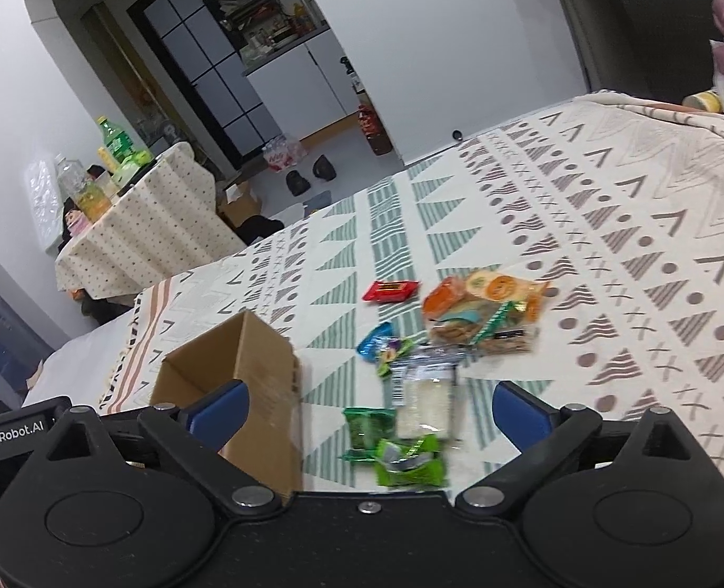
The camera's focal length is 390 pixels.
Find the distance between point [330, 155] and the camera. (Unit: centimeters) That's 234.8 centimeters.
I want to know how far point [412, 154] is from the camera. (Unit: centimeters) Looks like 159.1 centimeters.
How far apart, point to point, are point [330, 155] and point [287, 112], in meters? It's about 0.572 meters.
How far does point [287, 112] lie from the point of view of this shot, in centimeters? Maybe 255.1 centimeters.
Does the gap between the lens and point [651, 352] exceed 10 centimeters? Yep.
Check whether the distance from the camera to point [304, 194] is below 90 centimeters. Nope.
